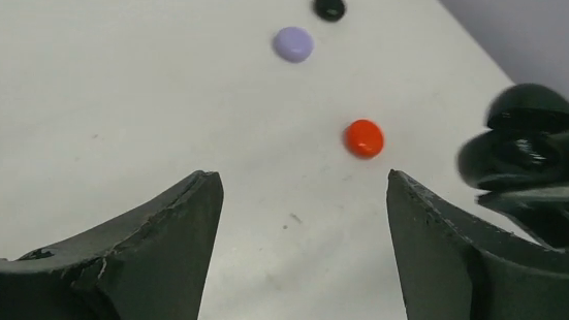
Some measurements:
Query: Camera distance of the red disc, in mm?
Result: 488 millimeters
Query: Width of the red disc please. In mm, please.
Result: 47 millimeters
